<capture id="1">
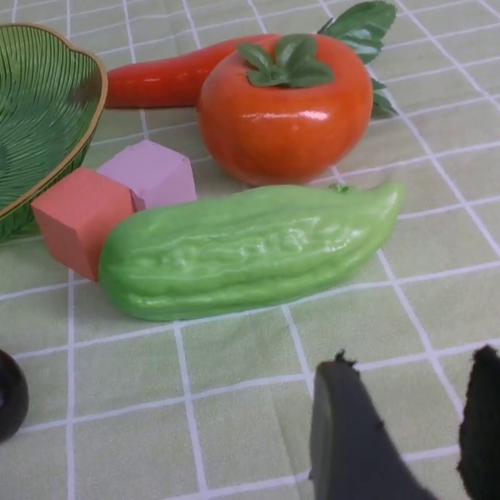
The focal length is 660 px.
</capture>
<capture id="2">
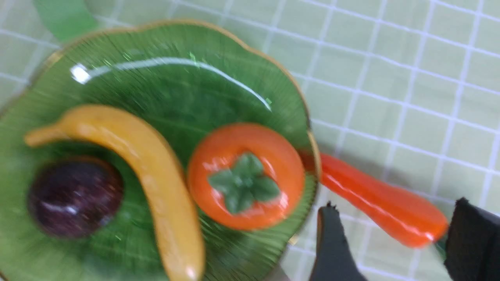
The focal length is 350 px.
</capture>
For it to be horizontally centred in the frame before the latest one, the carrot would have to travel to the right.
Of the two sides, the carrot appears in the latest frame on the right.
